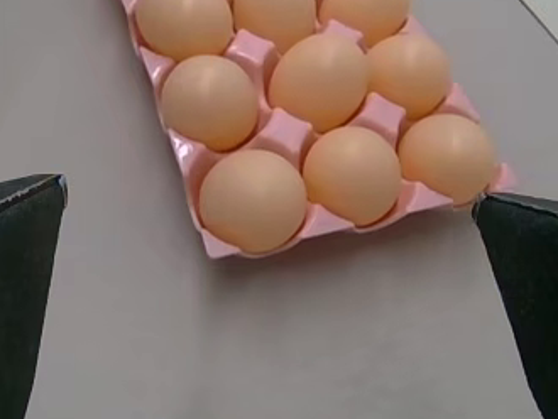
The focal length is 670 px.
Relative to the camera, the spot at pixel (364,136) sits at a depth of 26 cm.
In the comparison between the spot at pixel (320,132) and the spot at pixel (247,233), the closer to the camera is the spot at pixel (247,233).
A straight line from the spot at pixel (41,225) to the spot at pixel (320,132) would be 20 cm long.
